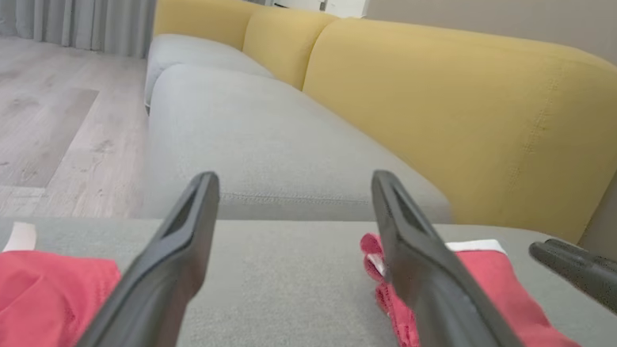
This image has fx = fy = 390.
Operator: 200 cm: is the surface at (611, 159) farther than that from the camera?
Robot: nope
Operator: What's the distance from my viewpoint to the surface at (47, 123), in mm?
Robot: 1472 mm
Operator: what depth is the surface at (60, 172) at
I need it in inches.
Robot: 45.5 in
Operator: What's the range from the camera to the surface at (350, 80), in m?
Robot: 1.315 m
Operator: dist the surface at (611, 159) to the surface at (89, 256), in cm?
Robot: 93.9 cm
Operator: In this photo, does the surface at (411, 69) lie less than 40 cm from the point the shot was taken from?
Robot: nope
